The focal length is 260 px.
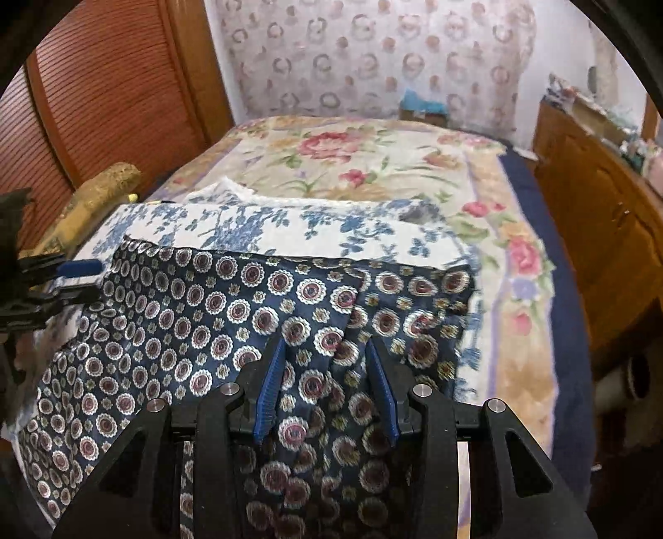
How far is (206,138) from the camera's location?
43.79 inches

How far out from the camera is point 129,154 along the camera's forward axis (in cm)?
72.5

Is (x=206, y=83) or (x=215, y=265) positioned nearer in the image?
(x=215, y=265)

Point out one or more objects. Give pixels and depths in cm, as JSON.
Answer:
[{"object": "navy medallion-print garment", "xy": [232, 324], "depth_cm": 14.5}]

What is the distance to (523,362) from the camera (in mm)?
341

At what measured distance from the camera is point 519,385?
0.318m

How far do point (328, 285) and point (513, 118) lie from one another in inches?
76.90

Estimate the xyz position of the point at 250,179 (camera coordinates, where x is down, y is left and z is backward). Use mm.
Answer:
(-331, 253, -814)

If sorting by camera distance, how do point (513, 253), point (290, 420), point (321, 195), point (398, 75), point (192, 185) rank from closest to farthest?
point (290, 420) < point (513, 253) < point (321, 195) < point (192, 185) < point (398, 75)

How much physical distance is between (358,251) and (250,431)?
157 mm

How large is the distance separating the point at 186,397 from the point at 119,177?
41.5 cm

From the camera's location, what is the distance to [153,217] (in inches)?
10.92

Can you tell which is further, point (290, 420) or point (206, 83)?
point (206, 83)

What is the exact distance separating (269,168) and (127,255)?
76.2cm

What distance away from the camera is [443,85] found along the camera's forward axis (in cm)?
121.0

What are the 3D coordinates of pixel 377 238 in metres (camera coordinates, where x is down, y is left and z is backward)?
(-0.030, -0.043, -0.203)

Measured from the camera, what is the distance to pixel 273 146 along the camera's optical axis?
984 mm

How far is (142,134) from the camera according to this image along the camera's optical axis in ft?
2.468
